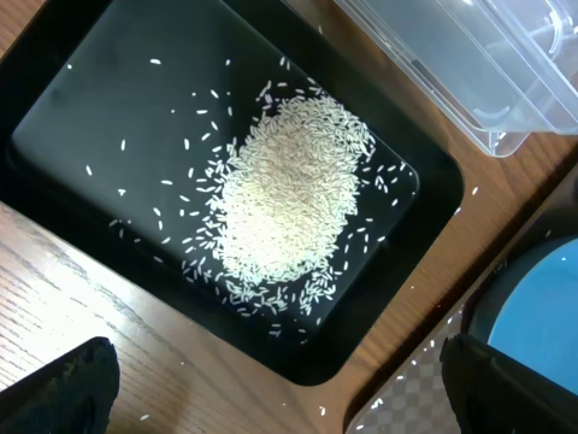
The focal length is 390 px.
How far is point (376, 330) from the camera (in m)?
0.316
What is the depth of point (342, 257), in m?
0.298
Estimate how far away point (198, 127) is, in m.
0.262
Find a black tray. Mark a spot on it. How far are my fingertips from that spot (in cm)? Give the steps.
Where the fingertips would meet: pixel (273, 356), depth ≈ 9.5 cm
Black tray: pixel (22, 121), depth ≈ 24.0 cm
Ahead = object depth - fingertip depth = 24.0 - 9.5 = 14.5 cm
Right of the fingertips ≈ -15.8 cm
Down from the fingertips ≈ -9.4 cm
Distance = sqrt(ahead^2 + right^2 + down^2) = sqrt(14.5^2 + (-15.8)^2 + (-9.4)^2) = 23.4 cm
